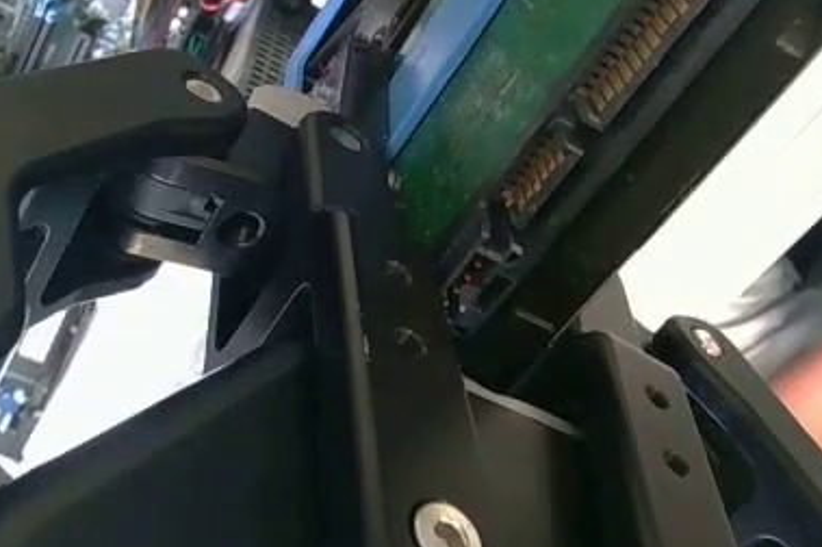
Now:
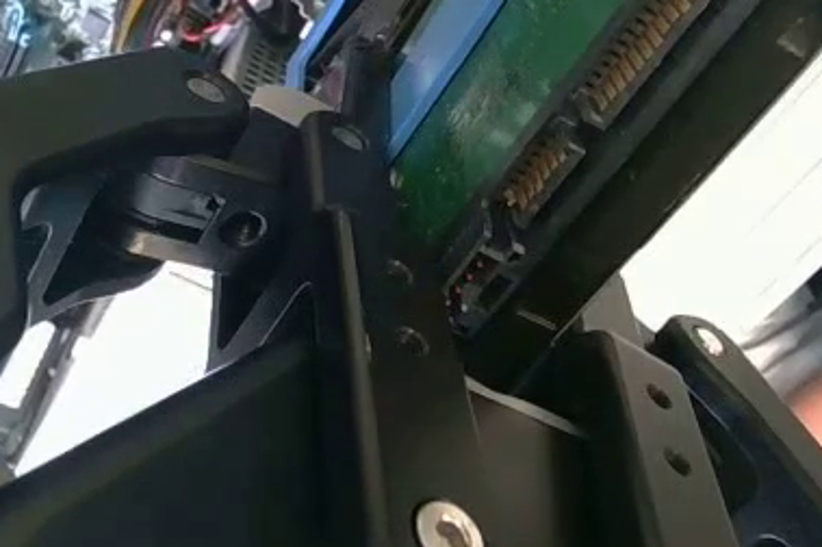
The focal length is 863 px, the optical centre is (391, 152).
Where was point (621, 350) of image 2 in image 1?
on the gripper
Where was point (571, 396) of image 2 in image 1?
on the gripper
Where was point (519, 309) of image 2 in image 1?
moved
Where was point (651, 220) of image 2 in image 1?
on the gripper
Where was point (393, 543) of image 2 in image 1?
on the gripper
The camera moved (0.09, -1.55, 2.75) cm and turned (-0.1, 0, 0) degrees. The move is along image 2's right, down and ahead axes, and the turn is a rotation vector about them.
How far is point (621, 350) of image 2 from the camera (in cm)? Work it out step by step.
Match in image 1: it moves with the camera, so can't triangulate
Depth by eye ≈ 10.4 cm
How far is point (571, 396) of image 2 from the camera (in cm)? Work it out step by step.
Match in image 1: it moves with the camera, so can't triangulate
Depth by eye ≈ 10.5 cm
